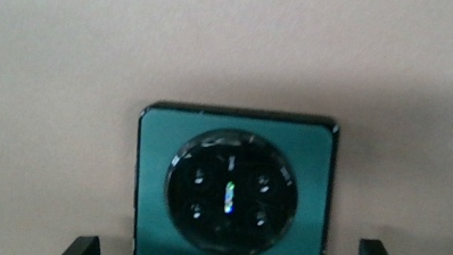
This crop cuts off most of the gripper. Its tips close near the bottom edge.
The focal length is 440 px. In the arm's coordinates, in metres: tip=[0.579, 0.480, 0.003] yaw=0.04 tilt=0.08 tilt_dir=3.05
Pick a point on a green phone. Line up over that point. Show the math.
Green phone: at (228, 238)
Spot straight below the gripper: (233, 249)
Error right in the picture ≈ 0.000 m
Error up in the picture ≈ 0.010 m
Picture right, in the arm's axes = (cos(yaw), sin(yaw)) = (cos(0.04), sin(0.04)) = (0.999, 0.040)
Picture up, in the arm's axes = (-sin(yaw), cos(yaw)) = (-0.040, 0.999)
Move = error right · picture right + error up · picture up = 0.000 · (0.999, 0.040) + 0.010 · (-0.040, 0.999) = (0.000, 0.010) m
Goal = tip + move = (0.579, 0.480) + (0.000, 0.010) = (0.579, 0.490) m
Distance to move = √(0.000² + 0.010²) = 0.010 m
Lined up before moving (within 0.02 m)? 0.010 < 0.02, so yes
